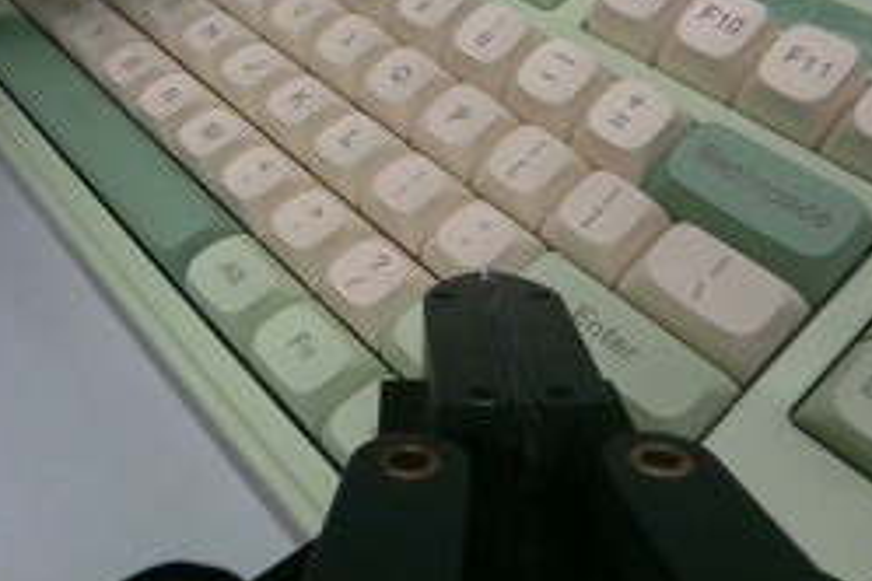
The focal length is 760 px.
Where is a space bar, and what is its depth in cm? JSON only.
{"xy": [155, 197], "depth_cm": 16.6}
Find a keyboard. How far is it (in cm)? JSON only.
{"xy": [355, 96], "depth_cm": 17.4}
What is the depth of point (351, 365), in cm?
13.5
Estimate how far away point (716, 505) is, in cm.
6.1
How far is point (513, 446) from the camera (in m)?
0.074
